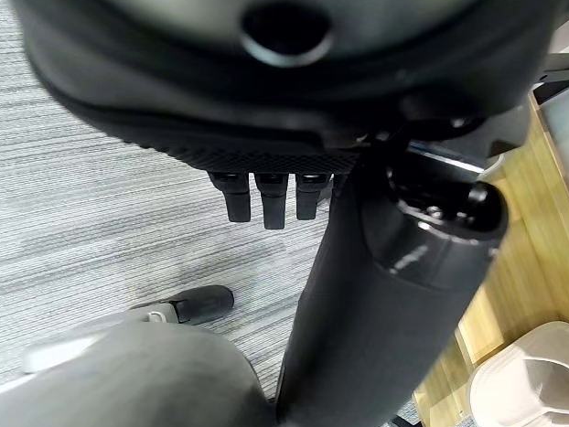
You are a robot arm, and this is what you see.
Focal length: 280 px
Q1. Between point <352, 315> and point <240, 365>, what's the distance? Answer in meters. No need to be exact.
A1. 0.08 meters

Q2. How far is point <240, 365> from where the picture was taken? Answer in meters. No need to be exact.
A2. 0.12 meters

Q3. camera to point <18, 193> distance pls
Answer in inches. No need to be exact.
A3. 21 inches

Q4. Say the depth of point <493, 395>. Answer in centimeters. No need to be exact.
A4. 37 centimeters

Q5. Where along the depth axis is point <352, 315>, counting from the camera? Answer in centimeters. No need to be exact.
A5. 6 centimeters

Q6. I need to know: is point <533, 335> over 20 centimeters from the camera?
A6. Yes

